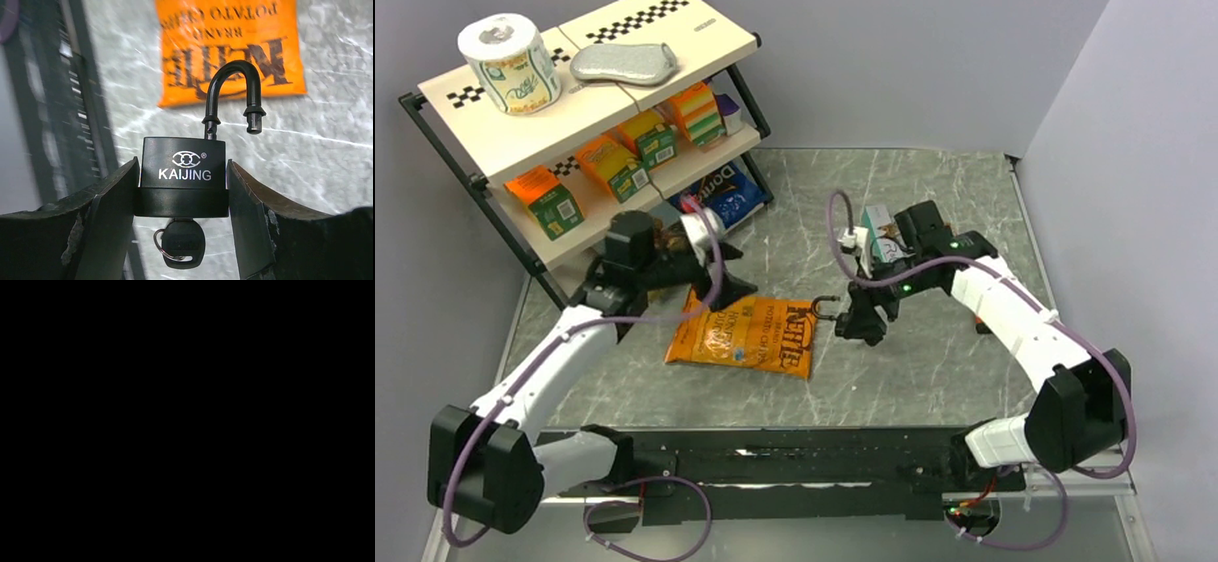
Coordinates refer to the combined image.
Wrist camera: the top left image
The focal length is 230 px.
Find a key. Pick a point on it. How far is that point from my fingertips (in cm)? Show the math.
Where the fingertips would meet: at (182, 167), depth ≈ 14.9 cm
Key: at (182, 246), depth ≈ 13.5 cm
Ahead = object depth − fingertip depth = 13.5 − 14.9 = -1.4 cm
Right of the fingertips ≈ 0.0 cm
Down from the fingertips ≈ 4.6 cm
Distance = √(ahead² + right² + down²) = √((-1.4)² + 0.0² + 4.6²) = 4.8 cm
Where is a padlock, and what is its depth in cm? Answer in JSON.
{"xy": [183, 175], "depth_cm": 13.4}
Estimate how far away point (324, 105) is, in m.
0.260
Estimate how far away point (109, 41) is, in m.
0.319
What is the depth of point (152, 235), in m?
0.321
